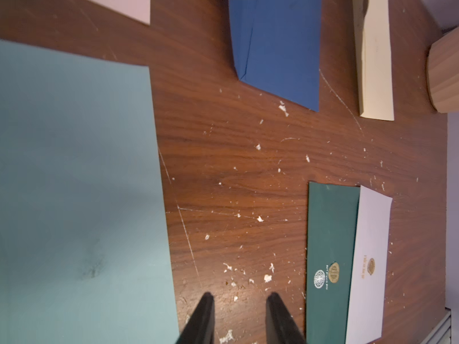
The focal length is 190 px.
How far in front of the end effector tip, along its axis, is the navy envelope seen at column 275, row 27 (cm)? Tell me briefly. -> Estimated 18.2 cm.
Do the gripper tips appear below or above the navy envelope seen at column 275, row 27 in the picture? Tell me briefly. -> The gripper tips appear below the navy envelope seen at column 275, row 27 in the picture.
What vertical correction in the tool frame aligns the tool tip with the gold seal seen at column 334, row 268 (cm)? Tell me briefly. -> It's 11.7 cm down in the gripper's frame.
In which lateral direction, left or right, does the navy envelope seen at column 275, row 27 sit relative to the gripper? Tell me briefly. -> Right!
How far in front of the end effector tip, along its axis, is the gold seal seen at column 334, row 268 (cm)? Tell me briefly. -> 12.1 cm.
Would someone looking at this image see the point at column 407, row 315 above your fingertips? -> No.
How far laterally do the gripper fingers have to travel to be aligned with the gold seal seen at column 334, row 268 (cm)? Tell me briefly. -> 12.8 cm to the right.
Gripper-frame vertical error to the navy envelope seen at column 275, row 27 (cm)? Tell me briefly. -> You need 13.5 cm up.
